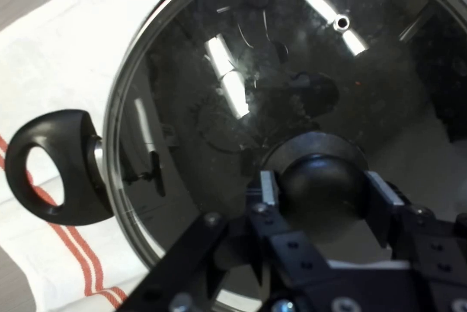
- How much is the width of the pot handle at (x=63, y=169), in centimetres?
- 6.3 centimetres
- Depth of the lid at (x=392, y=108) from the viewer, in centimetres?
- 19.2 centimetres
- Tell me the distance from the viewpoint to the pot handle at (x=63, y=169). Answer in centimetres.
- 21.2 centimetres
